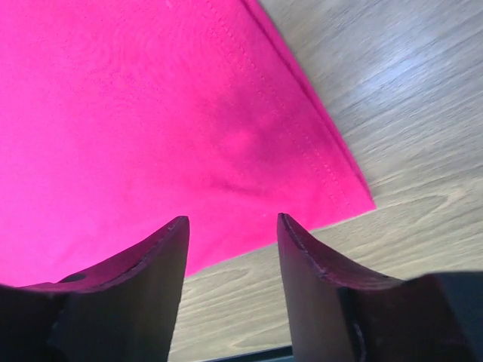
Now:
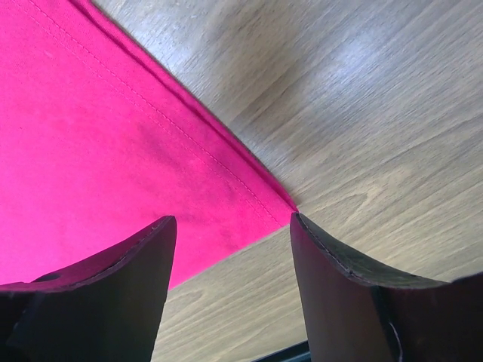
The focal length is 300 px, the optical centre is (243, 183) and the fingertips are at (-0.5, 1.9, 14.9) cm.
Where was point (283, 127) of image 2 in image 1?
[385, 114]
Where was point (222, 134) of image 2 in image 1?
[320, 112]
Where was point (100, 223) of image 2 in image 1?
[169, 185]
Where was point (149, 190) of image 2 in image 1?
[228, 159]
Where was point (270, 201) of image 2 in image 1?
[351, 188]
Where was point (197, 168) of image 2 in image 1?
[284, 143]
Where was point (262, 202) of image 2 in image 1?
[342, 188]
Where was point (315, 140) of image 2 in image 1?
[412, 132]
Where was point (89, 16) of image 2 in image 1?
out of view
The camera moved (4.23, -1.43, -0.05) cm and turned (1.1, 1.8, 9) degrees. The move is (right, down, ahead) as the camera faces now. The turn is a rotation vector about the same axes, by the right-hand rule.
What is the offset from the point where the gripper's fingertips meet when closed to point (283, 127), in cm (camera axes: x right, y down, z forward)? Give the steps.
Same point in image 1: (385, 114)
Lens distortion: small
Corrected for the turn = (385, 114) rotated by (-1.1, -1.8, -9) degrees = (361, 101)
Parallax in x = 361 - 283 = 78 px
Pixels from centre = 361 - 243 = 118 px
Depth = (focal length * move right - pixels from centre * move ahead) / parallax = (300 * 4.23 - 118 * (-0.05)) / 78 = (1269 - (-5.9)) / 78 = 1274.9 / 78 = 16.3 cm
Right of the camera = (x - centre x) * depth / focal length = (283 - 243) * 16.3 / 300 = 2.2 cm
Down from the camera = (y - centre y) * depth / focal length = (127 - 183) * 16.3 / 300 = -3.0 cm
Offset = (right, down, depth) - fingertips = (2.2, -3.0, 16.3) - (-0.5, 1.9, 14.9) = (2.7, -4.9, 1.4) cm
Between the fingers? no
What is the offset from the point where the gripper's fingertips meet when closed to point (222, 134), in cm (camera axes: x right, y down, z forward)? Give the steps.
Same point in image 1: (320, 112)
Lens distortion: small
Corrected for the turn = (320, 112) rotated by (-1.1, -1.8, -9) degrees = (298, 108)
Parallax in x = 298 - 222 = 76 px
Pixels from centre = 298 - 243 = 55 px
Depth = (focal length * move right - pixels from centre * move ahead) / parallax = (300 * 4.23 - 55 * (-0.05)) / 76 = (1269 - (-2.75)) / 76 = 1271.75 / 76 = 16.7 cm
Right of the camera = (x - centre x) * depth / focal length = (222 - 243) * 16.7 / 300 = -1.2 cm
Down from the camera = (y - centre y) * depth / focal length = (134 - 183) * 16.7 / 300 = -2.7 cm
Offset = (right, down, depth) - fingertips = (-1.2, -2.7, 16.7) - (-0.5, 1.9, 14.9) = (-0.7, -4.6, 1.8) cm
Between the fingers? no
